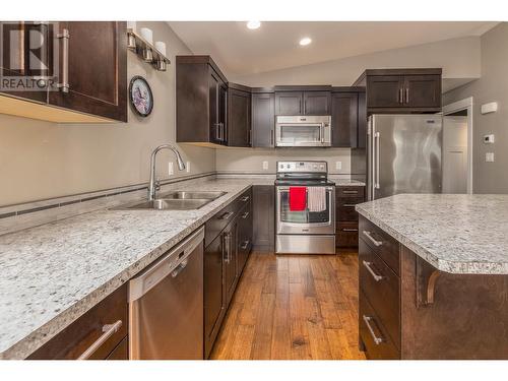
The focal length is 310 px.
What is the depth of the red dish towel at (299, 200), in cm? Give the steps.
Edges: (297, 186), (297, 211)
True size ~ 29.8 cm
Size in the image = 211 - 186 = 25 px
Distance = focal length * true size / size in the image = 310 * 29.8 / 25 = 369.5 cm
